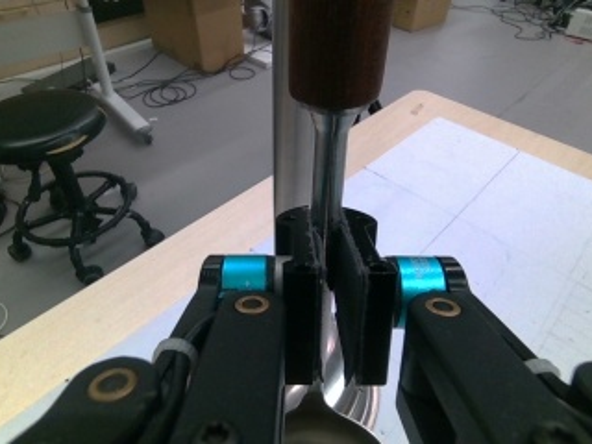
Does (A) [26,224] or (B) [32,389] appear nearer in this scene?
(B) [32,389]

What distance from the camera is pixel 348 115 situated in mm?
91

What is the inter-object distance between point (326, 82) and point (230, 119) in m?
1.852

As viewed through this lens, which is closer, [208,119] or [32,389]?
[32,389]

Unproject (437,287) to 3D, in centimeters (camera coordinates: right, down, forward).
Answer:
(2.8, 1.3, 8.1)

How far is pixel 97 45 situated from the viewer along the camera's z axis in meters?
1.642

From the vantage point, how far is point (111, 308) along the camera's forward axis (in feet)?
1.219

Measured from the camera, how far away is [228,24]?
6.905ft

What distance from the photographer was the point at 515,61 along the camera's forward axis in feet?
8.283

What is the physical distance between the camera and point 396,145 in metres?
0.574

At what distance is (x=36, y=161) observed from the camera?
2.910 feet

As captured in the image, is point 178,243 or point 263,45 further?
point 263,45

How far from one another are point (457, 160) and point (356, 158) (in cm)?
13.8

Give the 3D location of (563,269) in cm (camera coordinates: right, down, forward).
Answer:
(27.7, 4.9, 42.3)

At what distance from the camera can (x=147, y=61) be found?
2266 millimetres

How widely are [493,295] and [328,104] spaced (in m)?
0.369

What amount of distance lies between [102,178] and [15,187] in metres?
0.332

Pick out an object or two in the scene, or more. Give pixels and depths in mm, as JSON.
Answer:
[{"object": "ladle shaft", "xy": [330, 171], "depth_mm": 96}, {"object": "wooden handle", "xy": [341, 50], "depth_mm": 82}]
